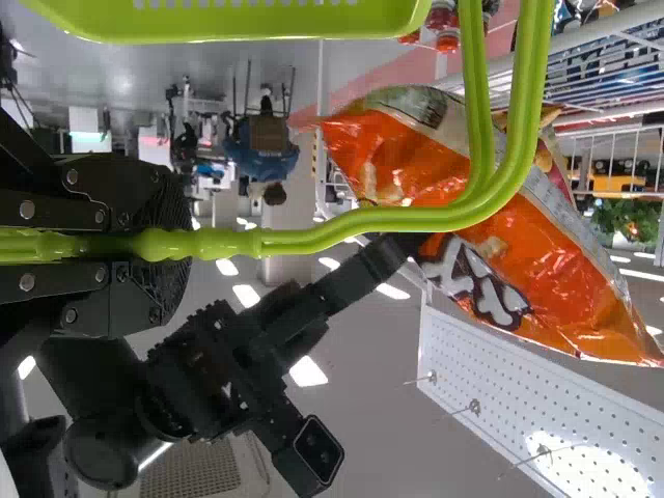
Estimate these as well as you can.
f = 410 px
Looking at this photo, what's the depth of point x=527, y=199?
21.6 centimeters.
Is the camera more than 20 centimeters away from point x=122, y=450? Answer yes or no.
Yes.
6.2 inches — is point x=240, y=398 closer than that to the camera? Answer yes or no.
No.
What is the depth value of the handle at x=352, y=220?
13.8 centimeters.
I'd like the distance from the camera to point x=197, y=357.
24.5 centimeters.
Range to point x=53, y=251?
12.9 centimeters.
